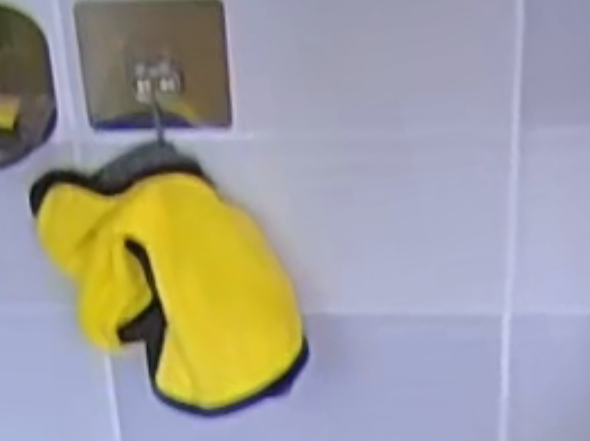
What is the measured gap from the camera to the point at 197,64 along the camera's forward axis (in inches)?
25.97

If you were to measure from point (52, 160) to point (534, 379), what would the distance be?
27.6 cm

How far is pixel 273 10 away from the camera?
64.3cm

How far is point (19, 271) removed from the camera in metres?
0.730

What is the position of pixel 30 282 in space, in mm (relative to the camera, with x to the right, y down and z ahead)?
(-142, 33, 737)

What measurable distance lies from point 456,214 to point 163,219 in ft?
0.515

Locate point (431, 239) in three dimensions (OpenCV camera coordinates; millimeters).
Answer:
(68, 9, 710)

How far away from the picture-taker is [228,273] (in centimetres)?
66.0

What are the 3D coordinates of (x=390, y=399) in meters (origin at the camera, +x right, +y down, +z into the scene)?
(0.051, 0.096, 0.755)

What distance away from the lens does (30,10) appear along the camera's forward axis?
0.641 metres

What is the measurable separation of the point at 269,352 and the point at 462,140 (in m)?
0.139

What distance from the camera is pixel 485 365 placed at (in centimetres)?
74.0

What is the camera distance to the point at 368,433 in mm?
770

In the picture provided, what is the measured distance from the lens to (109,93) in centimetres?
67.6

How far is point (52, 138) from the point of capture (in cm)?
66.7

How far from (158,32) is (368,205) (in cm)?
13.8

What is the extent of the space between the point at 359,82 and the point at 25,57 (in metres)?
0.159

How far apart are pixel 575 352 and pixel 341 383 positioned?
12.2 centimetres
